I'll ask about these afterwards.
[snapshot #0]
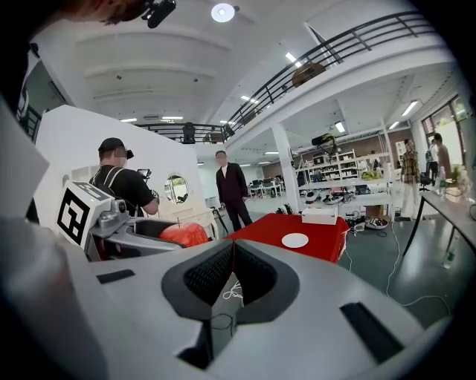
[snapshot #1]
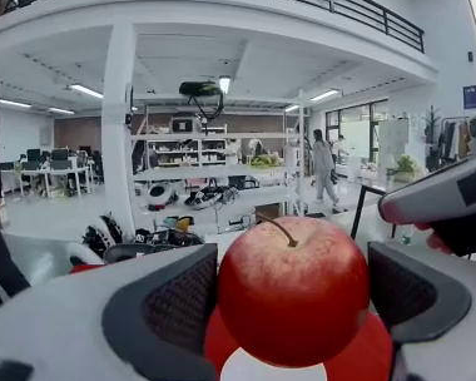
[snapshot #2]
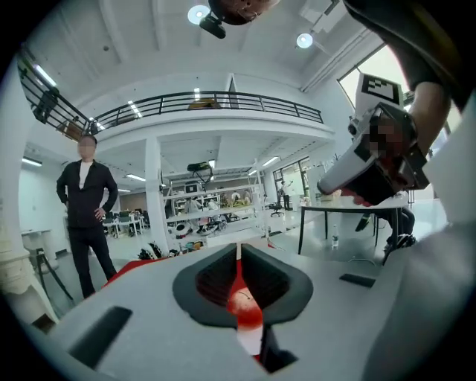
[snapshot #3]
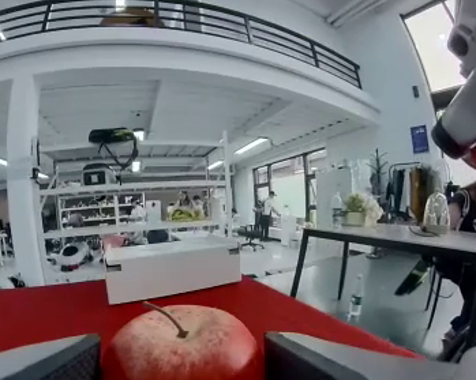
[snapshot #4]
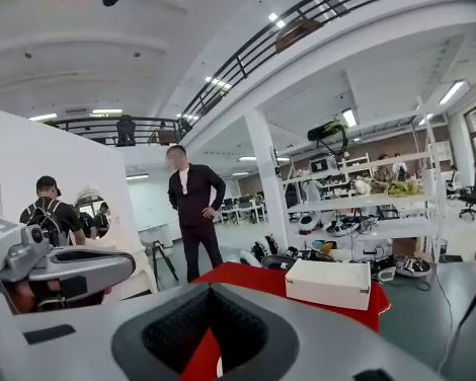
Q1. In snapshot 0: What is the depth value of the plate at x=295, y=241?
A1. 58 centimetres, roughly.

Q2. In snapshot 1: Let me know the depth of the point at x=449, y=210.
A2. Approximately 7 centimetres.

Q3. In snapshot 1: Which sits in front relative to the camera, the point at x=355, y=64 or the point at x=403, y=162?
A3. The point at x=403, y=162 is closest.

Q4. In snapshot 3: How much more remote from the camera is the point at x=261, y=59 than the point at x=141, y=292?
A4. That's about 220 centimetres.

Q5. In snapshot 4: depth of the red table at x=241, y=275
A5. 63 centimetres.

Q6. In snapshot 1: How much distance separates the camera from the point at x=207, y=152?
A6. Approximately 696 centimetres.

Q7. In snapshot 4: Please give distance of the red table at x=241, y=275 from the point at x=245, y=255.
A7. I get 130 centimetres.

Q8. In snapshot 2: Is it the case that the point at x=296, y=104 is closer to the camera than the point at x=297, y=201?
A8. Yes.

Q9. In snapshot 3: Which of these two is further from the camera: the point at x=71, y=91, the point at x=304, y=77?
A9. My answer is the point at x=304, y=77.

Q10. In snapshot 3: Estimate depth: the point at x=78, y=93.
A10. 228 centimetres, roughly.

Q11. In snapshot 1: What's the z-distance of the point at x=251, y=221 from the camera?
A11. I'd estimate 232 centimetres.

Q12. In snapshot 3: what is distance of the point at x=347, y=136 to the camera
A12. Around 455 centimetres.

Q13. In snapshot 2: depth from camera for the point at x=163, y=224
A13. Roughly 176 centimetres from the viewpoint.

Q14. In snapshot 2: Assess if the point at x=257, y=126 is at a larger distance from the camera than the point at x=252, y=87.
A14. No.

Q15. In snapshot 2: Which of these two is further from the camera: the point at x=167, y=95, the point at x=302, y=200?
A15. The point at x=302, y=200, by depth.

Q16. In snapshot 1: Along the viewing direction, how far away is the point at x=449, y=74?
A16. It's about 170 centimetres away.

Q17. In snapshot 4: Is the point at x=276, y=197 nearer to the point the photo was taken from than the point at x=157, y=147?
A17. Yes.

